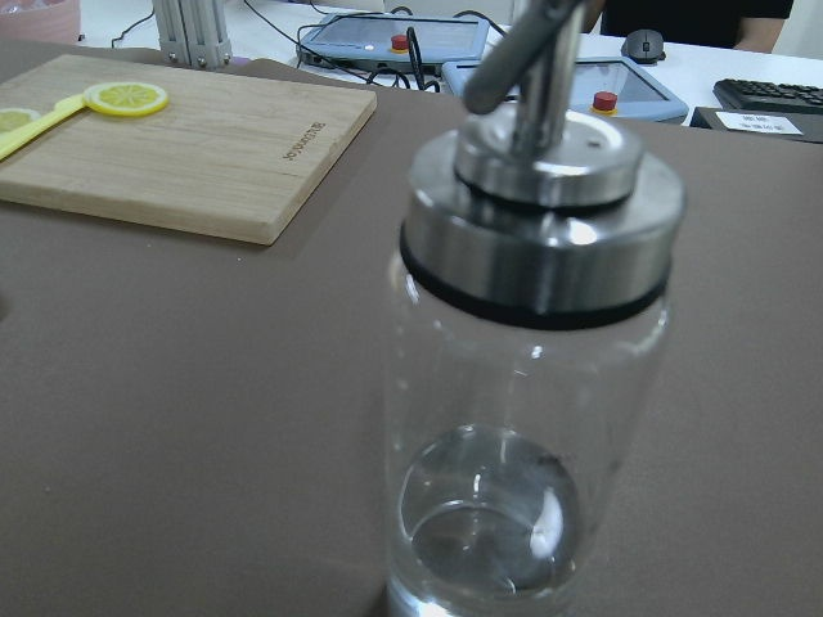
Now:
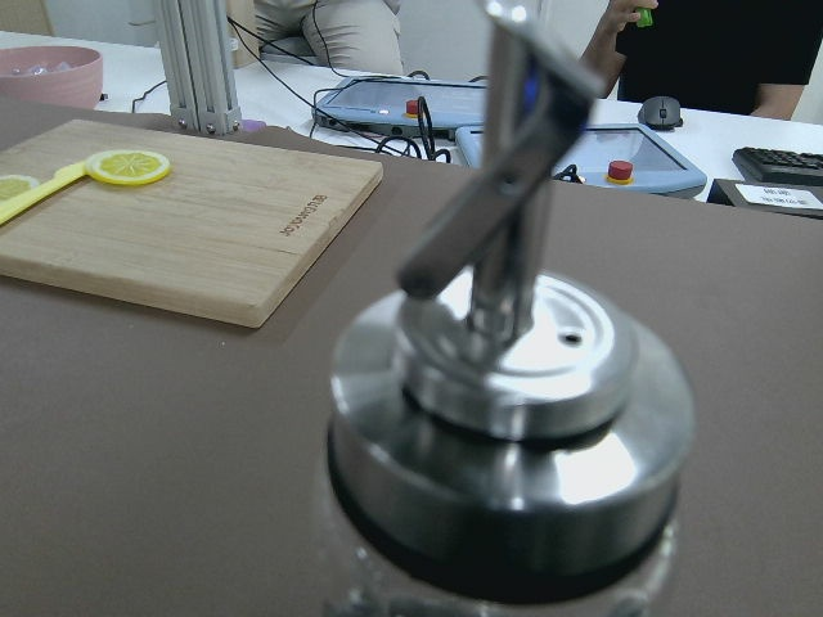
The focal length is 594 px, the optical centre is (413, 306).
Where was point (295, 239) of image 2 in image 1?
[298, 163]
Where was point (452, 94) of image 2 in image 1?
[435, 29]
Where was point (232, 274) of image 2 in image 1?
[241, 195]
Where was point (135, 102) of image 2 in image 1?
[114, 41]
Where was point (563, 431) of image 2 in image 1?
moved
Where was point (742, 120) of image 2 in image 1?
[723, 53]
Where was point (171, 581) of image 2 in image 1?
[217, 453]
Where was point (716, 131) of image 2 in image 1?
[698, 64]
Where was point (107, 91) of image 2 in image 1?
[85, 31]
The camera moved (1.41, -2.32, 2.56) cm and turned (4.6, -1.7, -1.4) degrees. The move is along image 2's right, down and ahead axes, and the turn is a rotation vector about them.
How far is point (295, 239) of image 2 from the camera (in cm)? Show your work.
Match in image 1: (298, 163)
Lens distortion: small
Without the rotation = (298, 163) rotated by (-4.6, 1.7, 1.4) degrees = (321, 211)
Shift in y = 211 - 239 = -28 px
Pixels from centre = 211 - 306 = -95 px
Depth = (focal length * move down - pixels from centre * move ahead) / shift = (594 * (-2.32) - (-95) * 2.56) / (-28) = (-1378.08 - (-243.2)) / (-28) = -1134.88 / (-28) = 40.5 cm
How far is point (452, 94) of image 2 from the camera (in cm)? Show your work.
Match in image 1: (435, 29)
Lens distortion: small
Without the rotation = (435, 29) rotated by (-4.6, 1.7, 1.4) degrees = (458, 85)
Shift in y = 85 - 94 = -9 px, too small to triangulate
Estimated depth: about 102.7 cm
